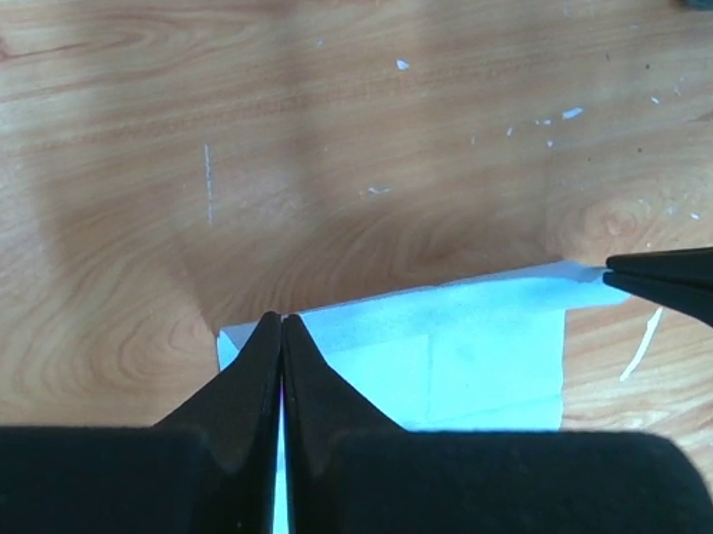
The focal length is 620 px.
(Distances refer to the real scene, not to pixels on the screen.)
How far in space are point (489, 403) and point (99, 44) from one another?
18.2 cm

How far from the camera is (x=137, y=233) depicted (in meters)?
0.172

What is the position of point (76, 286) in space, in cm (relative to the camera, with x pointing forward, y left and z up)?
(16.8, 8.0, -0.6)

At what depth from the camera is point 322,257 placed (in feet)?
0.653

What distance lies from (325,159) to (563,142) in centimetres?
9.2

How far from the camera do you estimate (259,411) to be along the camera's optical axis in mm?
86

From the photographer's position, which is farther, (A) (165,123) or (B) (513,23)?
(B) (513,23)

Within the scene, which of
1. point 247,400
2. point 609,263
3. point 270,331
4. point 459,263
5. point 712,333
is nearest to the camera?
point 247,400

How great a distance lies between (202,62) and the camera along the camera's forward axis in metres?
0.167

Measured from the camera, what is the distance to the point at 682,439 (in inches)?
11.81

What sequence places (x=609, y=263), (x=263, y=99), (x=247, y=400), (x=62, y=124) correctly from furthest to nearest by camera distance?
(x=609, y=263)
(x=263, y=99)
(x=62, y=124)
(x=247, y=400)

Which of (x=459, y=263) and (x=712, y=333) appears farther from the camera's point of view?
(x=712, y=333)

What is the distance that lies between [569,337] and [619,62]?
0.104 m

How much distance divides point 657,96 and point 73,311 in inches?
8.64

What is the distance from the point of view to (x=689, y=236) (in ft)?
0.879

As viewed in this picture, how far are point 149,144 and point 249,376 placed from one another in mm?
94

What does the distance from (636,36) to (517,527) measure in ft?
0.781

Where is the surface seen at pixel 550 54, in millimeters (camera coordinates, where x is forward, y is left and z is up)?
(217, -65, 72)

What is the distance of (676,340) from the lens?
0.281 metres

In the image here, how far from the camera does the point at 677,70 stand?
242mm

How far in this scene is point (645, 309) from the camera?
26.7 centimetres

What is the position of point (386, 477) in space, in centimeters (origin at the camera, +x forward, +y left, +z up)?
(3.3, -0.1, -1.1)
